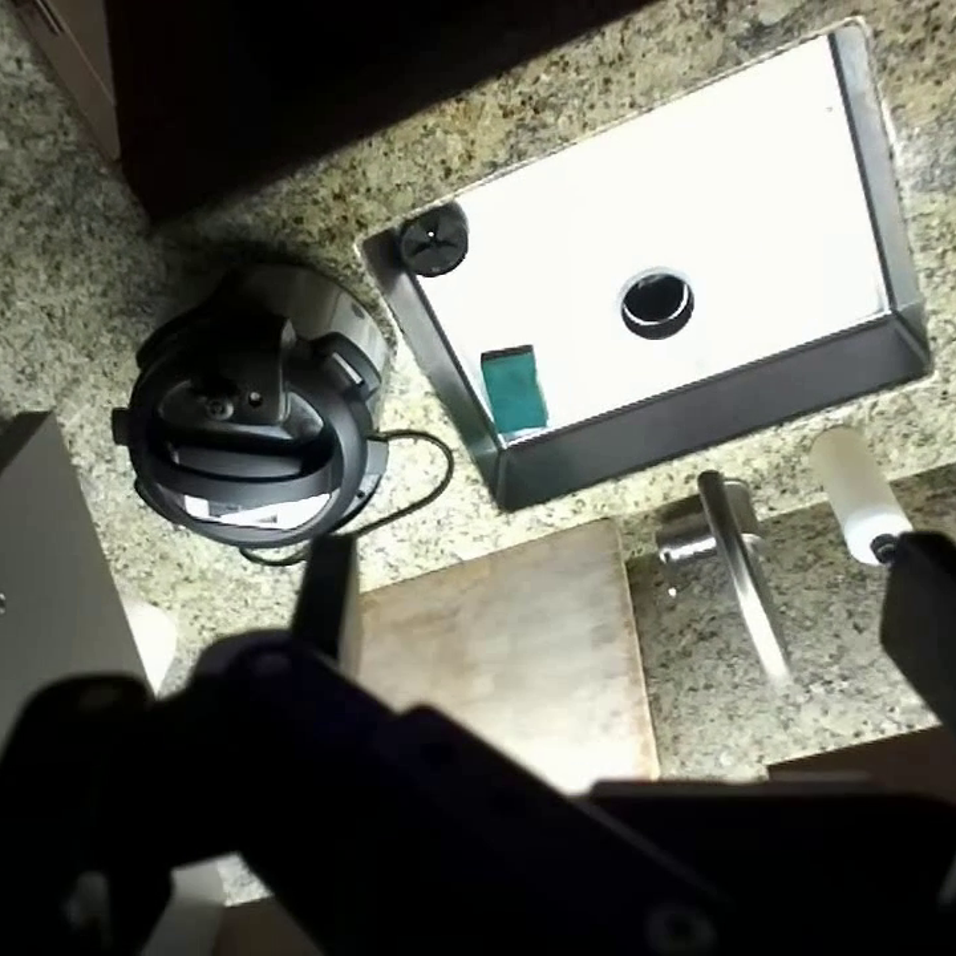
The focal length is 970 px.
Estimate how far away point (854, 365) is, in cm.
115.5
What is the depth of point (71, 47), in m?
1.043
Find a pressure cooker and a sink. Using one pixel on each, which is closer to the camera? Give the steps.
Pressure cooker: pixel (240, 425), depth ≈ 86.0 cm
Sink: pixel (720, 417), depth ≈ 119.2 cm
Comparison: 86.0 < 119.2
Closer to the camera: pressure cooker
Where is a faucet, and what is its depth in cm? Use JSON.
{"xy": [740, 570], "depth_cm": 83.4}
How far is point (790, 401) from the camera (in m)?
1.155
